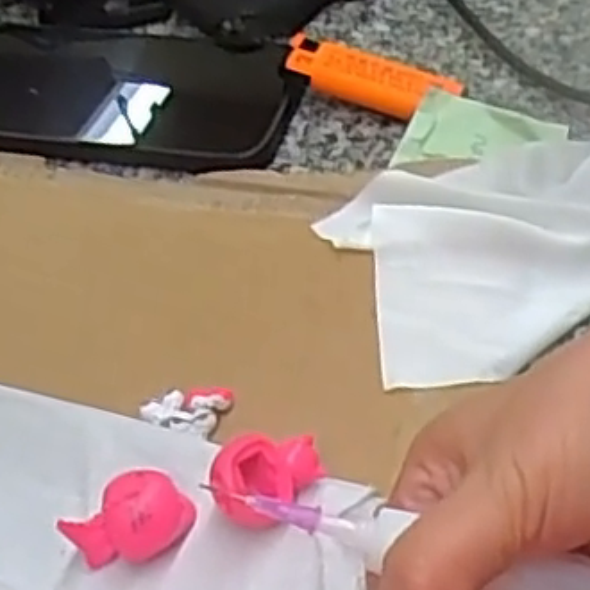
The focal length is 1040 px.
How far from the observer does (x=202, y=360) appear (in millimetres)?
373

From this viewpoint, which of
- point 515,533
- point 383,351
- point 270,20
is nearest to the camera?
point 515,533

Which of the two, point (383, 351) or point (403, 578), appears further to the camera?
point (383, 351)

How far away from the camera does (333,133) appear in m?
0.454

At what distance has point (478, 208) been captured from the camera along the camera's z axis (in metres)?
0.386

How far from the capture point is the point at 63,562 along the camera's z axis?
1.060ft

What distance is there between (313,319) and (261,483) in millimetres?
79

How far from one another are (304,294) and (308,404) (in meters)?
0.047

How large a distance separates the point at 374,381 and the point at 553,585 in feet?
0.379

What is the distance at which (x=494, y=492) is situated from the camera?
0.236 meters

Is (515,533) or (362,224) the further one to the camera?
(362,224)

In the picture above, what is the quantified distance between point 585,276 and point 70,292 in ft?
0.638

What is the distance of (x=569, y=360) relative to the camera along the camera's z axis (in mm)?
256

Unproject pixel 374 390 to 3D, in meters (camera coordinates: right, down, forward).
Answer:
(0.027, 0.032, 0.349)

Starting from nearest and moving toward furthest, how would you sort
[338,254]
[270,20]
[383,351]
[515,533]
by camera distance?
1. [515,533]
2. [383,351]
3. [338,254]
4. [270,20]

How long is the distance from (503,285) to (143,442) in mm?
135

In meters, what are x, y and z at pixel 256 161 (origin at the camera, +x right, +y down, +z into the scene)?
(-0.015, -0.056, 0.440)

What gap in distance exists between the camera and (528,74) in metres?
0.449

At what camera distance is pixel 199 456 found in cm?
33.6

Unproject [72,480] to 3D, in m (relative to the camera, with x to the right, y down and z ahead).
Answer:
(-0.068, 0.057, 0.339)

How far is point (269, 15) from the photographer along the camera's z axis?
1.676 feet

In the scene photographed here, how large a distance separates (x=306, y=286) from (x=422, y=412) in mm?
72
